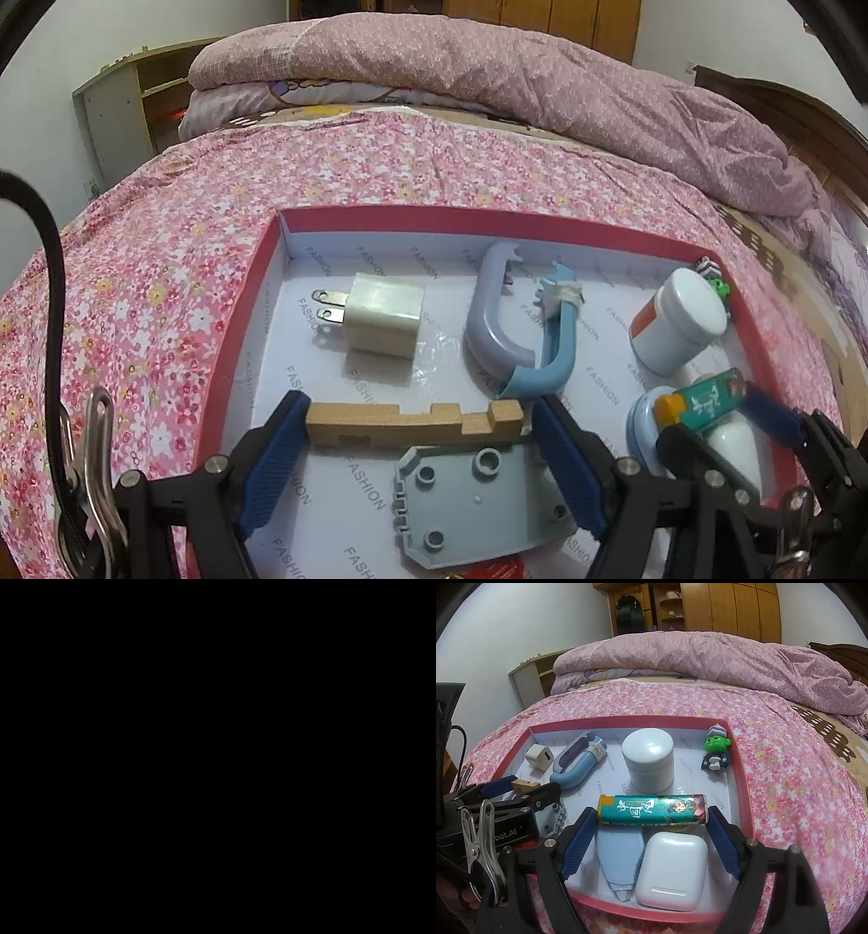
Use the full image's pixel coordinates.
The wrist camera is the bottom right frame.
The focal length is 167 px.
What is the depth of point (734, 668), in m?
0.448
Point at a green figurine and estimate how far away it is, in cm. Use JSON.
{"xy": [717, 750], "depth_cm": 14.7}
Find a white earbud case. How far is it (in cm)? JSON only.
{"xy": [673, 869], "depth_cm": 8.7}
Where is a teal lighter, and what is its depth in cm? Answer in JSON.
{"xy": [652, 808], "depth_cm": 11.3}
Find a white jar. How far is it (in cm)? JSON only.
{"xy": [649, 759], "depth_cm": 11.8}
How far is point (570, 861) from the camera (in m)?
0.066
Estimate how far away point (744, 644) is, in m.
0.447
